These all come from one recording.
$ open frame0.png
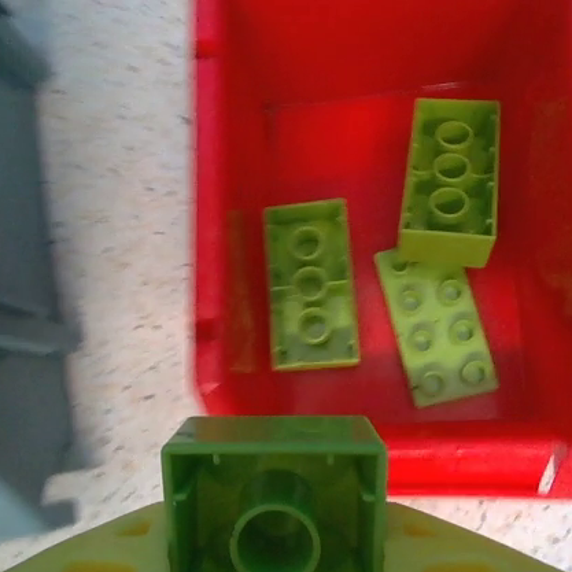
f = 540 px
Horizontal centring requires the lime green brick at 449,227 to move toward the left.
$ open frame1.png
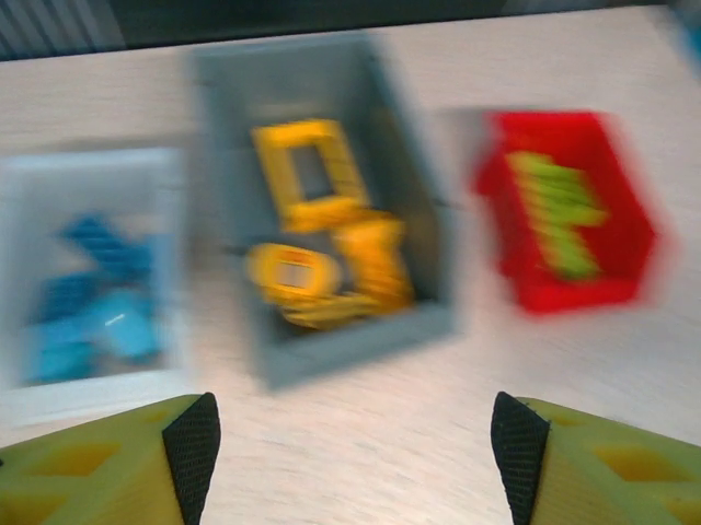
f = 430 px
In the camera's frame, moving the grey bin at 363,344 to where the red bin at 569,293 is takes 173 millimeters right, 32 millimeters up and 50 millimeters forward.
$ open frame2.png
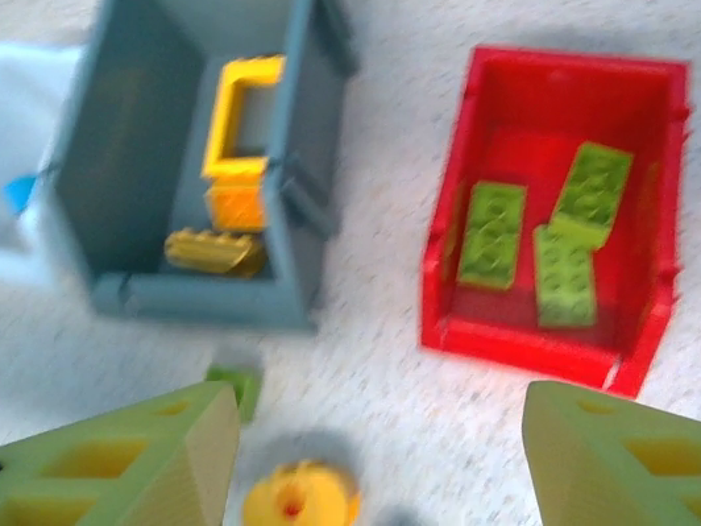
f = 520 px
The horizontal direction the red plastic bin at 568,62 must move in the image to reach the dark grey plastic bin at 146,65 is left.
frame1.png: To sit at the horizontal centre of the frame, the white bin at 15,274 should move right.
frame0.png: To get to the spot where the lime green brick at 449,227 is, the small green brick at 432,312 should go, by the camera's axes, 0 millimeters right, 29 millimeters up and 18 millimeters back.
